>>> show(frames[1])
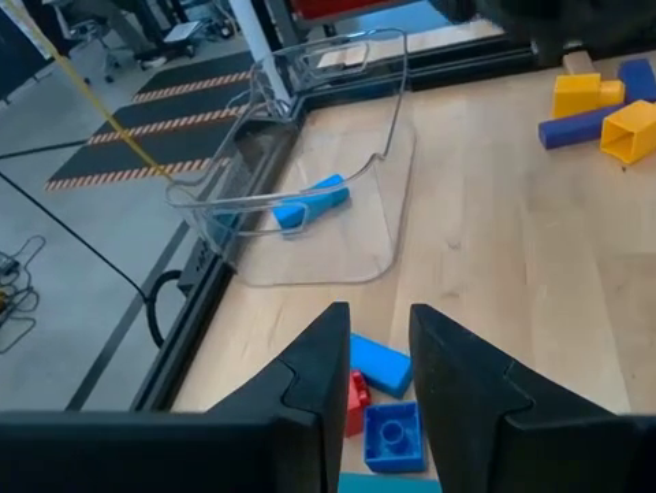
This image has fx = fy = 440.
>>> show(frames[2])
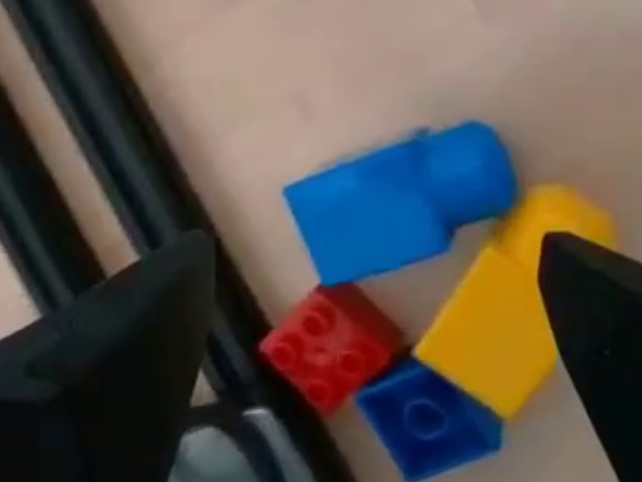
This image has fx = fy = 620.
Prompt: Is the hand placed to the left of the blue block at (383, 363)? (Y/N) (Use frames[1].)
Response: Y.

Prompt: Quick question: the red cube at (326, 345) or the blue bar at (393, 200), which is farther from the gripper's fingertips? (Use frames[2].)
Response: red cube

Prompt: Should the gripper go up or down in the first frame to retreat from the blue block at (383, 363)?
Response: up

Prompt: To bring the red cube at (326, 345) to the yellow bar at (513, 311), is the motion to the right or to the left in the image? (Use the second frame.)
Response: right

